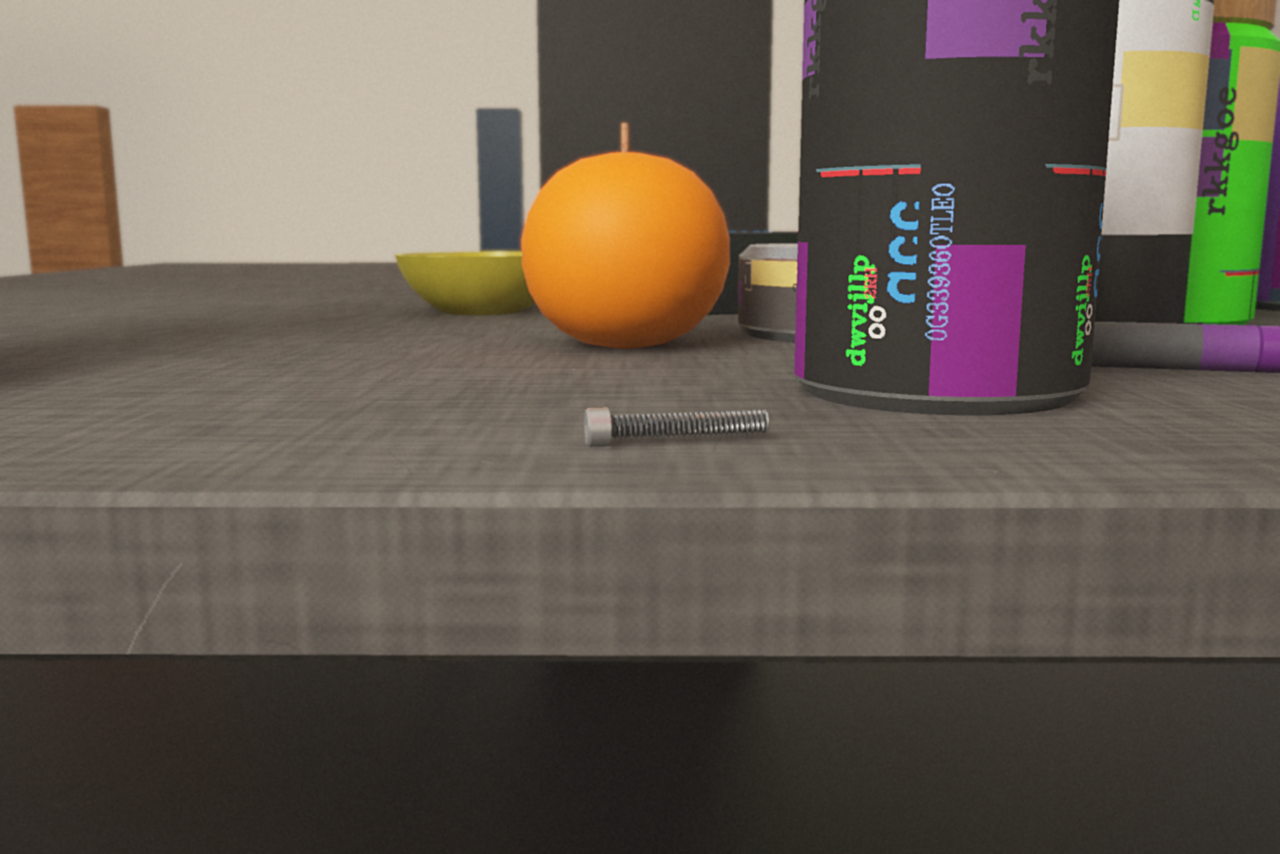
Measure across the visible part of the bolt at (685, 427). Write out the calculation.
True span ≈ 3.8 cm
Edge pixels: (584, 427), (768, 427)
Apparent span = 768 - 584 = 184 px
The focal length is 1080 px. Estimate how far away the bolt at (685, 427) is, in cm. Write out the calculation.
Distance = focal length * true span / apparent span = 1080 * 3.8 / 184 = 22.3 cm
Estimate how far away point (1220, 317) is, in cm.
41.7
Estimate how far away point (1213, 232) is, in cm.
40.9
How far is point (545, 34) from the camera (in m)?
1.974
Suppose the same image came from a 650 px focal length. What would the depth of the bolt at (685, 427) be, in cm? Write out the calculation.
Distance = focal length * true span / apparent span = 650 * 3.8 / 184 = 13.4 cm
